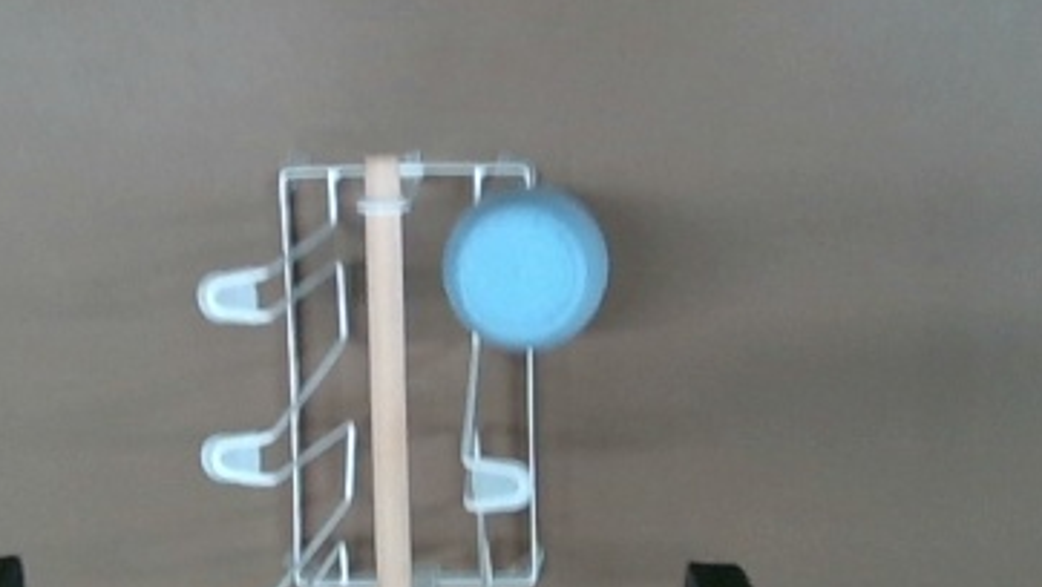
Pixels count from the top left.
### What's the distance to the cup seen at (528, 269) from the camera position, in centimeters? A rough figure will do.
44 cm

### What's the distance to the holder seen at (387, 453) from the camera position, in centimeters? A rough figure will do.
43 cm

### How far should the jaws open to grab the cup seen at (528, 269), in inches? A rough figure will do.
3 in

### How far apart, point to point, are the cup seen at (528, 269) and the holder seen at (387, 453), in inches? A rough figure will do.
4 in

